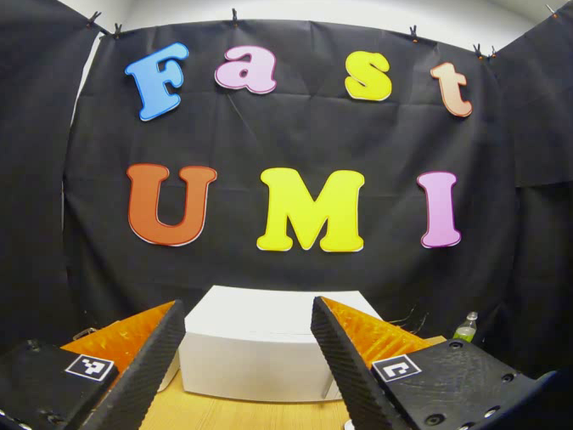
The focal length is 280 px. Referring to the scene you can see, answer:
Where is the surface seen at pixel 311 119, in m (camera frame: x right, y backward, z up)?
(0.087, -0.837, 0.352)

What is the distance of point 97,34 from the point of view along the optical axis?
68.6 centimetres

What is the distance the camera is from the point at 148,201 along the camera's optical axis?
817 mm

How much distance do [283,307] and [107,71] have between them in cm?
116.4

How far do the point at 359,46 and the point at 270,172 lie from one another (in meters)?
0.687

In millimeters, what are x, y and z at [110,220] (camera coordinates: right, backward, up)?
(-612, -811, -39)

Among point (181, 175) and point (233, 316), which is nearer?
point (233, 316)

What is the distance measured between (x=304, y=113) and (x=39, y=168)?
37.64 inches

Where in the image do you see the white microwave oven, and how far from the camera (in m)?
(256, 355), 0.421 m

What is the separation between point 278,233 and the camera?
842 mm

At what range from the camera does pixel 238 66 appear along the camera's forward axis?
82.5 cm

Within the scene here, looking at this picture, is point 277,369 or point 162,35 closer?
point 277,369

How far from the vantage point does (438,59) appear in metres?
0.827

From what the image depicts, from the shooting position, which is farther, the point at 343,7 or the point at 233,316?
the point at 343,7

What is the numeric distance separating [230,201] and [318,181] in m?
0.288

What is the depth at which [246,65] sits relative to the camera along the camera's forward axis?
828mm

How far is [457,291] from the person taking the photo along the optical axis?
826mm

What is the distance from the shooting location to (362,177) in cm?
85.2
